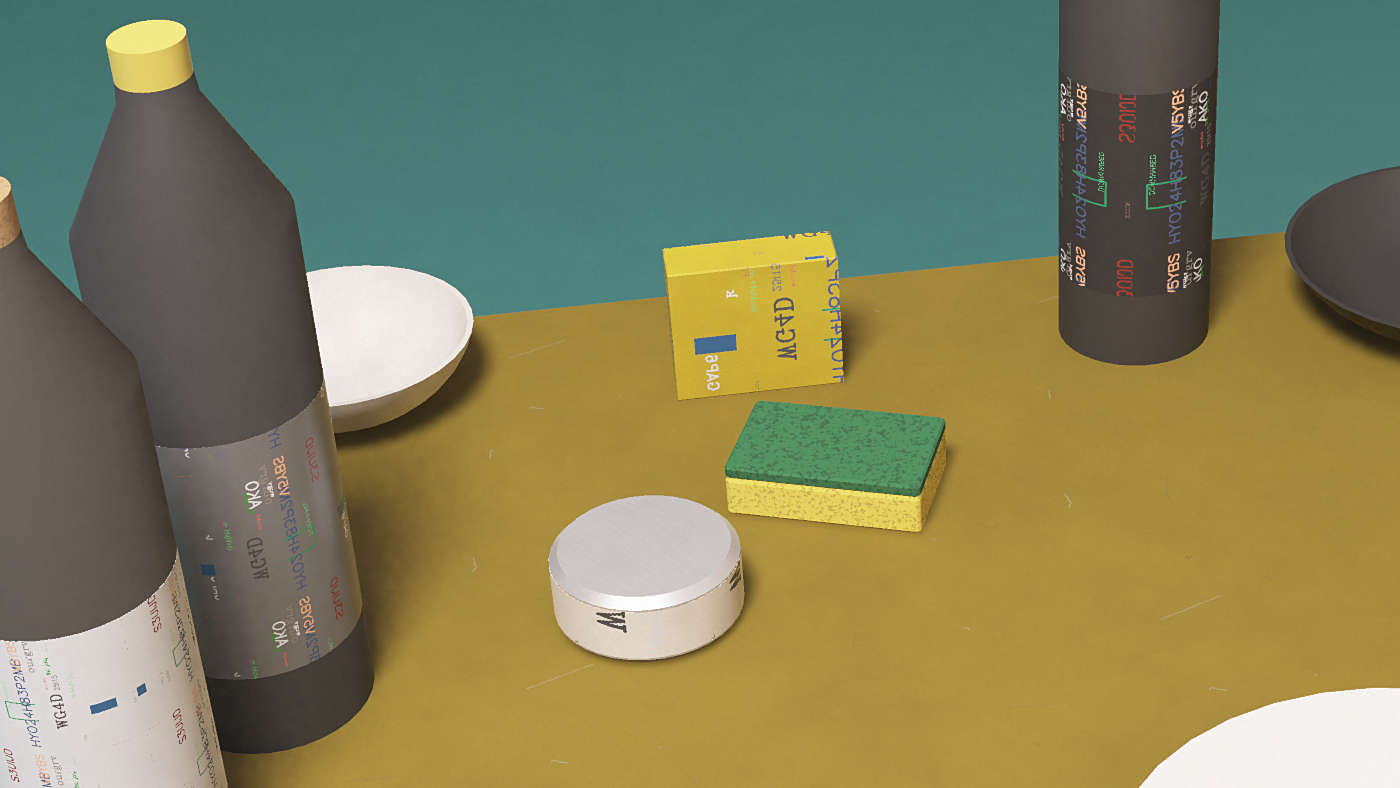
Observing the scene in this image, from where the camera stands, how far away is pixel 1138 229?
130.6 cm

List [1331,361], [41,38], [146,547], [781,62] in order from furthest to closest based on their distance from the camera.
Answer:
[41,38] → [781,62] → [1331,361] → [146,547]

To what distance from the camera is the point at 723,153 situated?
2.904 metres

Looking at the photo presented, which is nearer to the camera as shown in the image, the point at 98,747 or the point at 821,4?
the point at 98,747

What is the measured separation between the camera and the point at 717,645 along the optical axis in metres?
1.178

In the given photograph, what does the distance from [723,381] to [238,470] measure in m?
0.345

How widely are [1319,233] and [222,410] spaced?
62.7cm

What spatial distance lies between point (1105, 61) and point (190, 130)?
461 mm

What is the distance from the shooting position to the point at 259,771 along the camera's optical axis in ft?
3.697

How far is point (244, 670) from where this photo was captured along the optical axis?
1.113 metres

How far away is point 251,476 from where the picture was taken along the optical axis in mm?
1066

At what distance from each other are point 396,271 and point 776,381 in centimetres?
21.3

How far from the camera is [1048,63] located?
3.035m

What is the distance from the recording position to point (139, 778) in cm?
99.7

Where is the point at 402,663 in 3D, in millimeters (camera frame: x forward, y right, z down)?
(1183, -131, 118)

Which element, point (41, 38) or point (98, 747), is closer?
point (98, 747)

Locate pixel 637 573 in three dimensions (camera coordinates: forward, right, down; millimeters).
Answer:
(1167, -27, 78)
